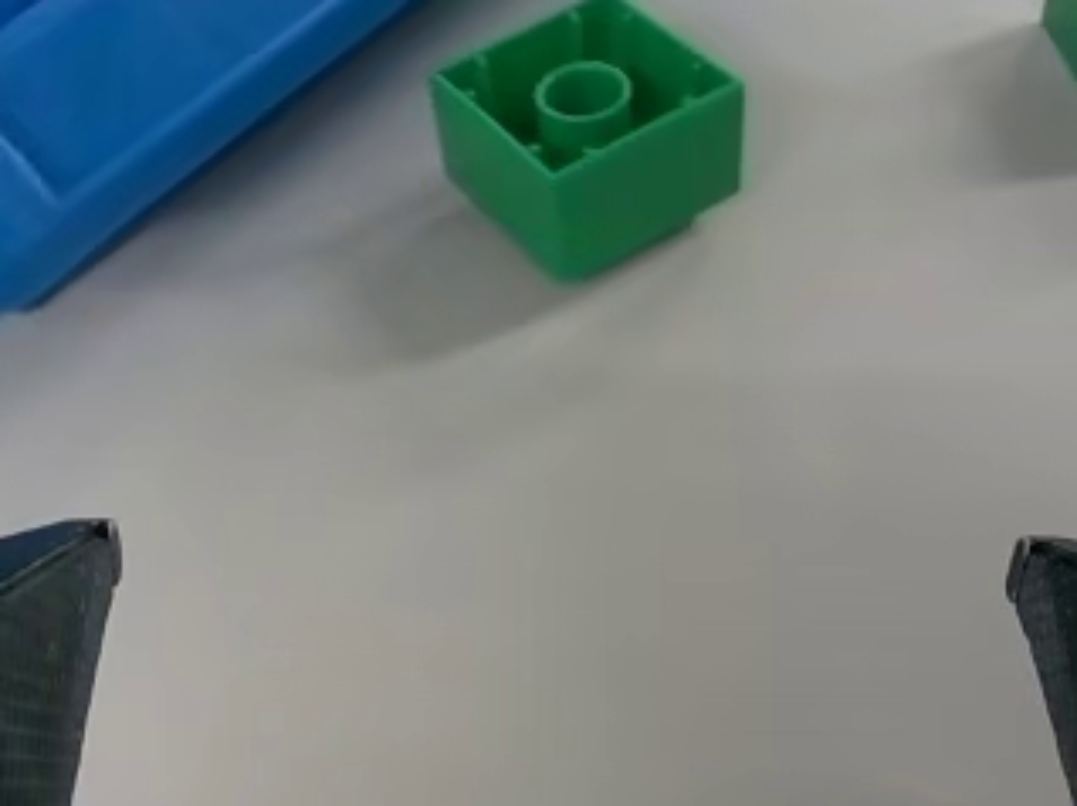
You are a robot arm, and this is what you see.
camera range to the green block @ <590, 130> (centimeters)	18.4
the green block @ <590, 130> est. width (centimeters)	4.0
